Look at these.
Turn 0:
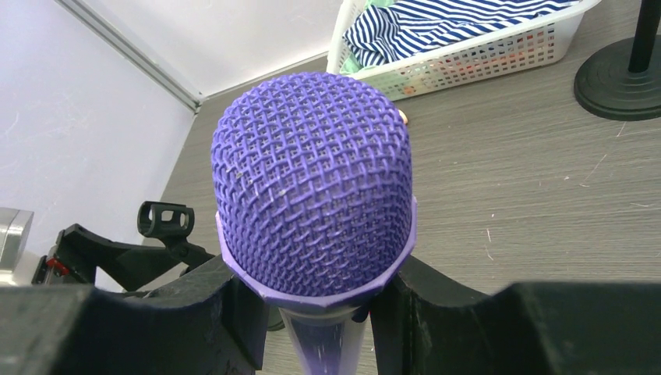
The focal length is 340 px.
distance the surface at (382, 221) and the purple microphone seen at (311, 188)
1.8cm
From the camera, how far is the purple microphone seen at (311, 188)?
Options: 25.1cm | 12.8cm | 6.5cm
6.5cm
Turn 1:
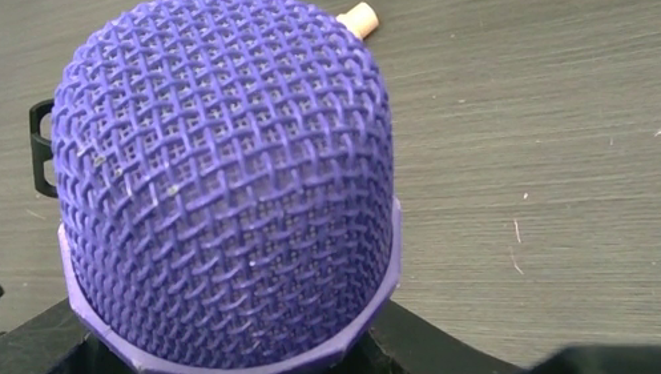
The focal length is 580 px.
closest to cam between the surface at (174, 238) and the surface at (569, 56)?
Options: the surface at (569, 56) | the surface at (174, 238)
the surface at (174, 238)
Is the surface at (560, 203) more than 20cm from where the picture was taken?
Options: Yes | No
Yes
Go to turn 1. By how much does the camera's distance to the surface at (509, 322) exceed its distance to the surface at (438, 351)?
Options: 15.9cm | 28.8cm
28.8cm
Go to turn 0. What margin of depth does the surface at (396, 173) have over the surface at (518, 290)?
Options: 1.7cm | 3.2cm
3.2cm
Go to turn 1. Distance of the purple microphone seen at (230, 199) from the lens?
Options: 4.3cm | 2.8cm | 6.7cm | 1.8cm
6.7cm
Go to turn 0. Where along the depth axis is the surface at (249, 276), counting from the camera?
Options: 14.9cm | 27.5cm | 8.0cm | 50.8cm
8.0cm
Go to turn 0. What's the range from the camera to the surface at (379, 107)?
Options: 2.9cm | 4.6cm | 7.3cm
7.3cm
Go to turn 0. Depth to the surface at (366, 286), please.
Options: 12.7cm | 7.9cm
7.9cm
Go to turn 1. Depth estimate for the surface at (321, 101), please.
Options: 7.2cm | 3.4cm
7.2cm
